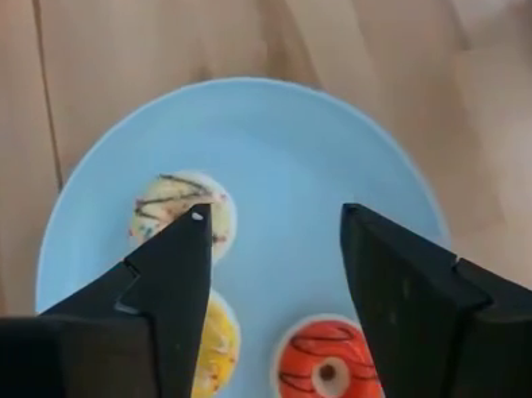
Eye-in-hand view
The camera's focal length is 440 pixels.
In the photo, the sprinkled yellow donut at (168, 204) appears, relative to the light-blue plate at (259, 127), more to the left.
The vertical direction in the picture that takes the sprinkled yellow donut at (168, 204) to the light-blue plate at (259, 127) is up.
